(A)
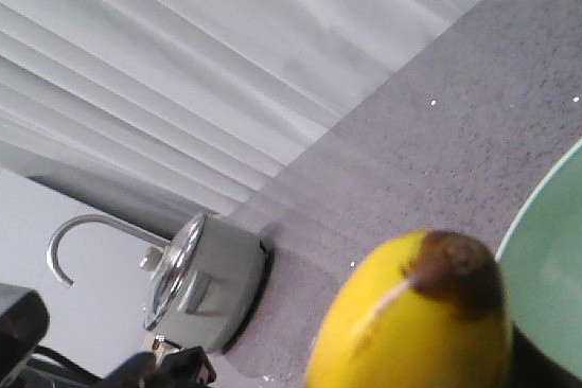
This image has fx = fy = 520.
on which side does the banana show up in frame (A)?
right
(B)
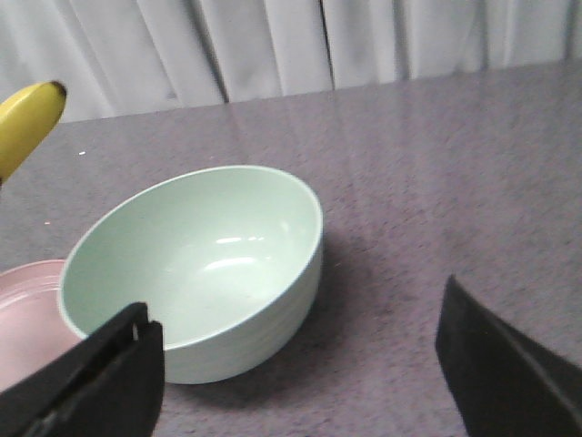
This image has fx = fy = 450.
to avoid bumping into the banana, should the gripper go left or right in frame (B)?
right
